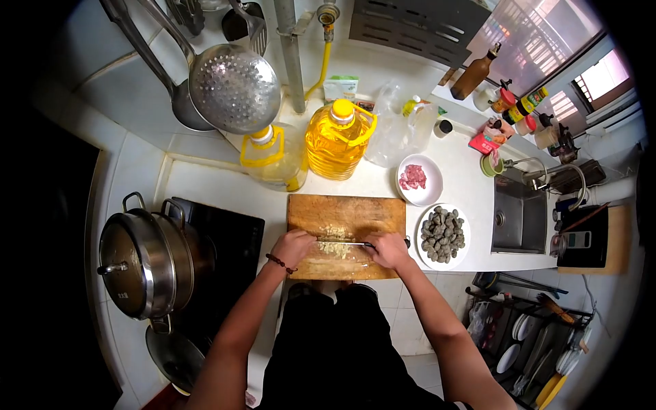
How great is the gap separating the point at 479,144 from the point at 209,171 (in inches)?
43.51

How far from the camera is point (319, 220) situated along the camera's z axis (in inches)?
26.18

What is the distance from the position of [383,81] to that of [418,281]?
0.611m

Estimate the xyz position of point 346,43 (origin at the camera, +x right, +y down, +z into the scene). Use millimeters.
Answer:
(39, -447, 476)

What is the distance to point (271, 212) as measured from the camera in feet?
2.243

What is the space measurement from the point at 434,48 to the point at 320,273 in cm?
70.6

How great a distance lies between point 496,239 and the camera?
97.0 centimetres

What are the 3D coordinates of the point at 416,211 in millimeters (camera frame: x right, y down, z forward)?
(303, 39, 719)

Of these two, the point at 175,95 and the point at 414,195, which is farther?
the point at 414,195

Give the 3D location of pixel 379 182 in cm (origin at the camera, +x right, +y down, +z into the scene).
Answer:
(16.2, -6.2, 72.6)

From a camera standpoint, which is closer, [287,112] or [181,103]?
[181,103]

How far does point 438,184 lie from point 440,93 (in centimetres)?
33.6

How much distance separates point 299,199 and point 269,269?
269 millimetres

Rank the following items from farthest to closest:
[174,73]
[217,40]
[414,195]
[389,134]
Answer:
[414,195]
[389,134]
[217,40]
[174,73]

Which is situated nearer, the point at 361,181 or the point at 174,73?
the point at 174,73

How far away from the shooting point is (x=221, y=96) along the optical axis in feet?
0.812

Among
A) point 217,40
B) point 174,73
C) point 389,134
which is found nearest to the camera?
point 174,73

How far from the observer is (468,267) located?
0.682m

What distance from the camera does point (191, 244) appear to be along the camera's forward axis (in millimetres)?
447

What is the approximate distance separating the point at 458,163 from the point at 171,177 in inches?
46.86

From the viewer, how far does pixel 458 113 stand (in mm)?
744

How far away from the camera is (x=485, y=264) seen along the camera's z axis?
688mm

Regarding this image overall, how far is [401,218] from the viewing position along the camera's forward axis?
68.3 cm
